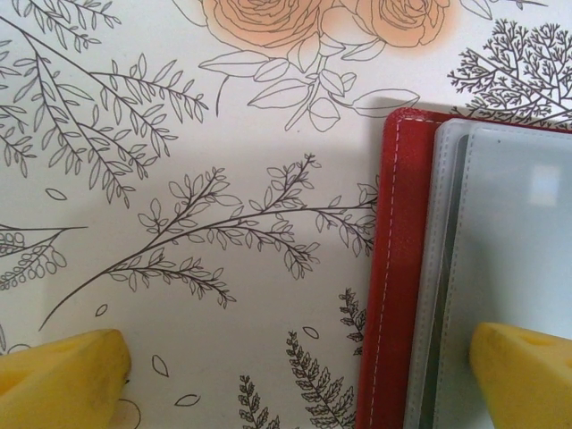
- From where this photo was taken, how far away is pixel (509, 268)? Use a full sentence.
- Pixel (509, 268) has a depth from the camera of 93 mm.
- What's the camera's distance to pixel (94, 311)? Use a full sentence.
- The distance from the camera to pixel (94, 311) is 94 mm.
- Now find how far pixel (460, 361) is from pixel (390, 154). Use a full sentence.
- Pixel (390, 154) and pixel (460, 361) are 59 mm apart.
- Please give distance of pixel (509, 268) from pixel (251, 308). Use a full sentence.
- Going straight from pixel (509, 268) to pixel (251, 308) covers 71 mm.
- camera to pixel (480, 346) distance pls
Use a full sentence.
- The camera depth at pixel (480, 346) is 88 mm.
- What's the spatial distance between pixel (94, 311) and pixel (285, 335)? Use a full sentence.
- The real-world distance between pixel (94, 311) and pixel (285, 335) is approximately 53 mm.
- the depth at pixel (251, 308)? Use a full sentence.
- Relative to the camera, pixel (251, 308) sits at a depth of 98 mm.
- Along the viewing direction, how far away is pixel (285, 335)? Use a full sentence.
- The camera depth at pixel (285, 335) is 99 mm.
